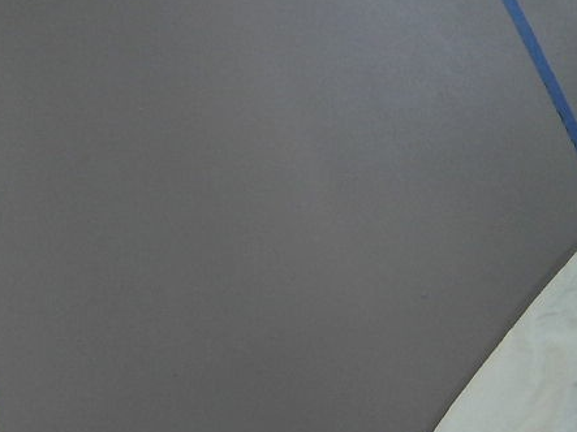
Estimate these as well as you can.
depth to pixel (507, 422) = 34.1 centimetres
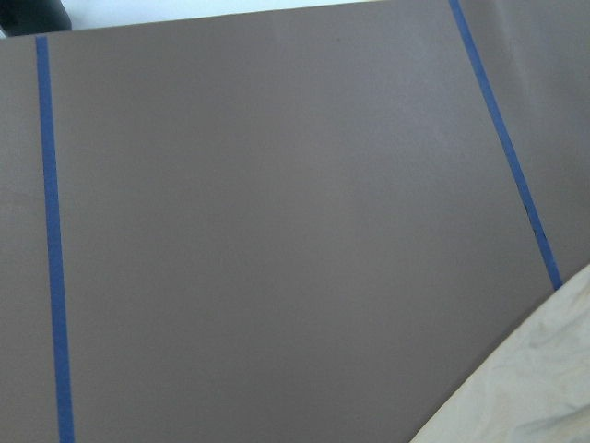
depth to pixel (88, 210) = 33.9 centimetres
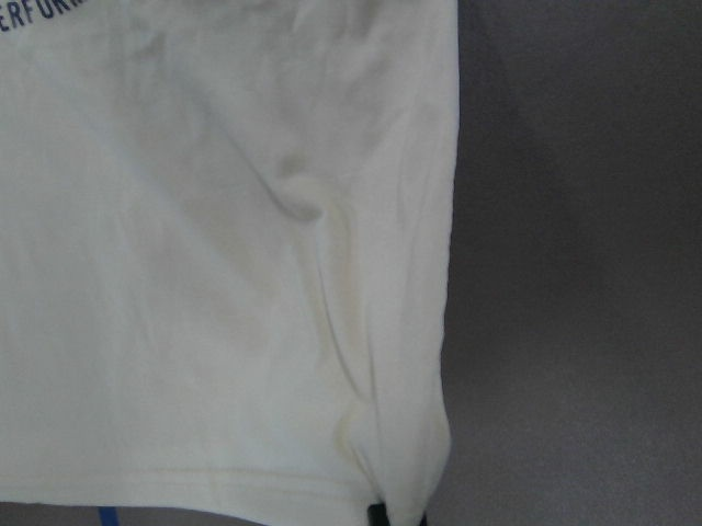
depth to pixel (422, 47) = 19.6 centimetres
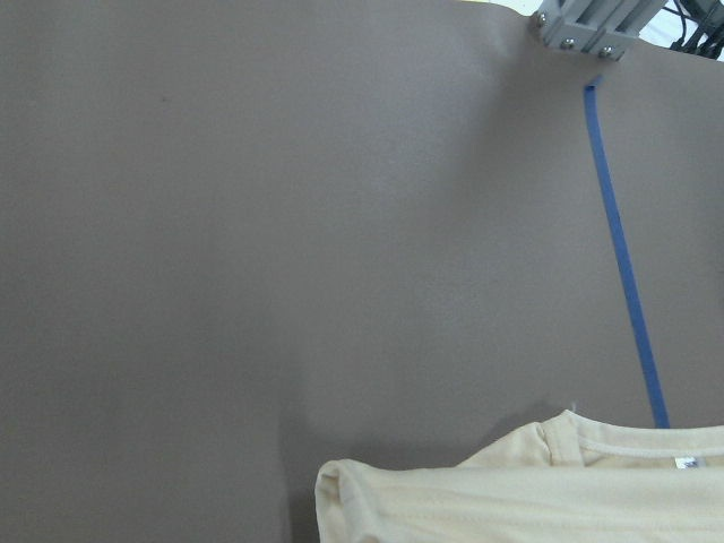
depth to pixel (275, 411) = 24.3 centimetres
